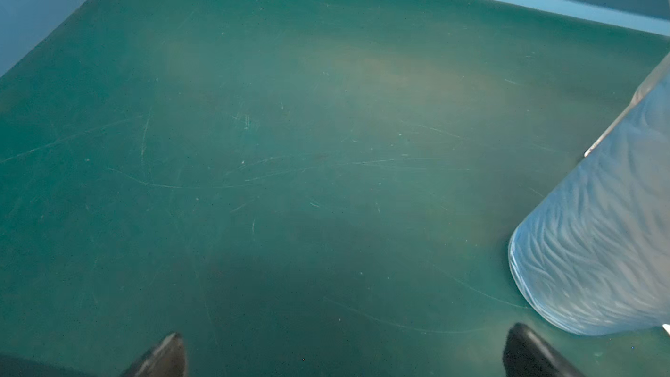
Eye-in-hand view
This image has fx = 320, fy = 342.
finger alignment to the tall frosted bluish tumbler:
right 109 millimeters and up 18 millimeters
